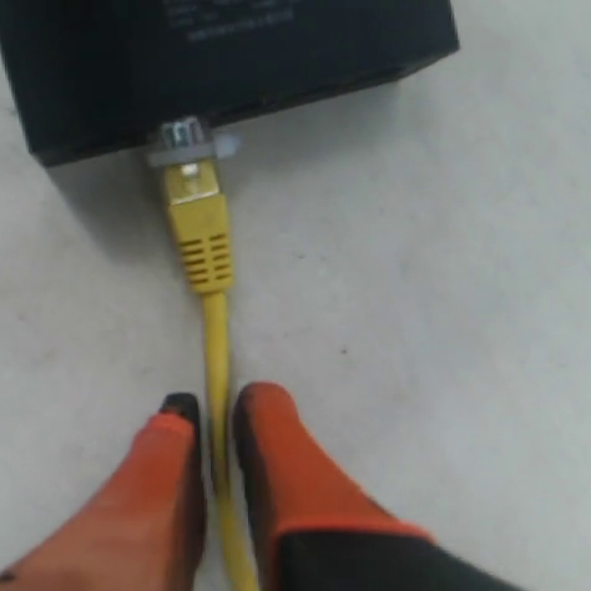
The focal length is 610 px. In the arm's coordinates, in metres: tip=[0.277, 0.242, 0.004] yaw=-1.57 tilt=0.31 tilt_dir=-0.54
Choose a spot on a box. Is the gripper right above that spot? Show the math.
Box: at (218, 64)
Where the gripper would land: (220, 438)
Offset right in the image ≈ -0.004 m
Offset up in the image ≈ 0.070 m
Image right, in the arm's axes = (cos(yaw), sin(yaw)) = (cos(-1.57), sin(-1.57)) = (0.001, -1.000)
Image up, in the arm's axes = (-sin(yaw), cos(yaw)) = (1.000, 0.001)
Move = offset right × image right + offset up × image up = -0.004 × (0.001, -1.000) + 0.070 × (1.000, 0.001) = (0.070, 0.004) m
Target = tip + move = (0.277, 0.242) + (0.070, 0.004) = (0.347, 0.246) m
Length of the move = √(0.070² + 0.004²) = 0.070 m
Lined up (within 0.02 m)? 0.070 ≥ 0.02, so no
